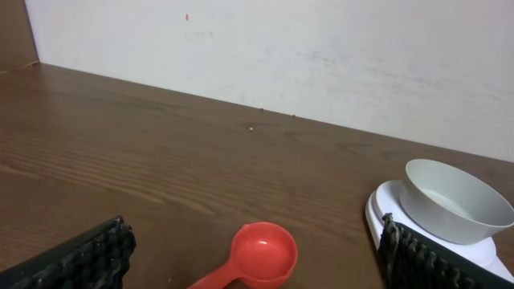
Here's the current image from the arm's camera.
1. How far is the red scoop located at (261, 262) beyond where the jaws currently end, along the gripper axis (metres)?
The red scoop located at (261, 262) lies ahead of the gripper tips, along the gripper axis, by 0.11 m.
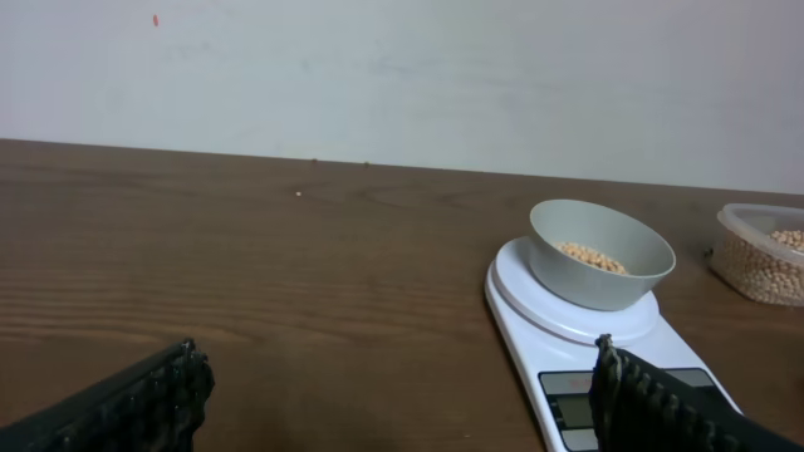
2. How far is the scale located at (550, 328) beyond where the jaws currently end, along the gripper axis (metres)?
The scale located at (550, 328) lies ahead of the gripper tips, along the gripper axis, by 0.18 m.
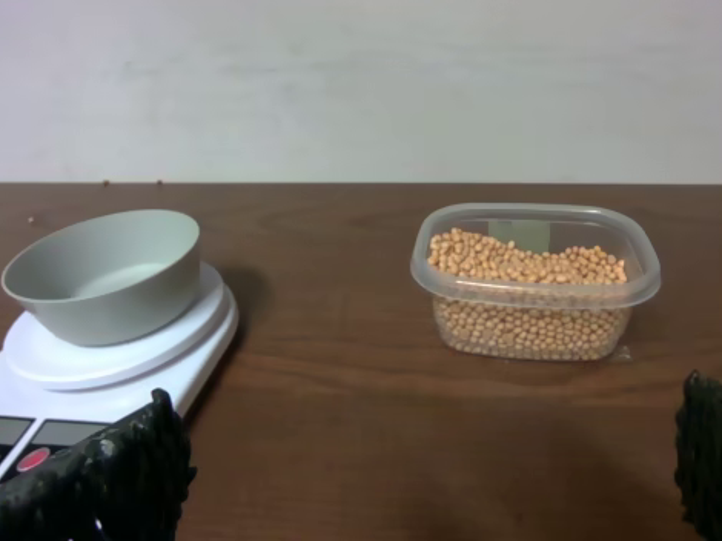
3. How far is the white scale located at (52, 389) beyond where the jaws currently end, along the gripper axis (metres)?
The white scale located at (52, 389) lies ahead of the gripper tips, along the gripper axis, by 0.17 m.
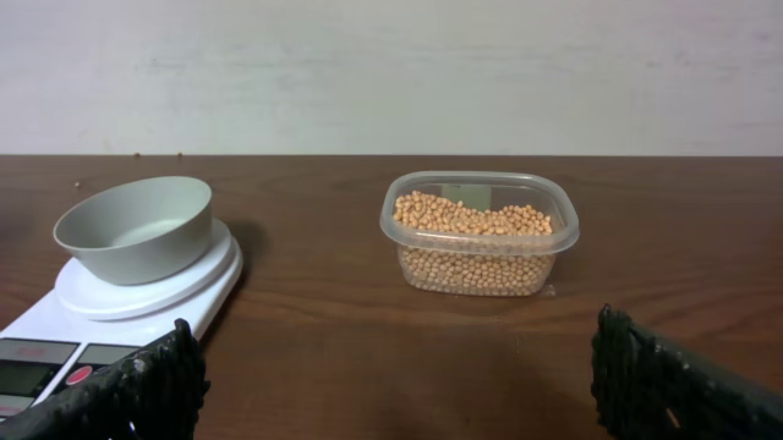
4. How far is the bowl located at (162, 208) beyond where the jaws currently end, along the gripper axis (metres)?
The bowl located at (162, 208) lies ahead of the gripper tips, along the gripper axis, by 0.28 m.
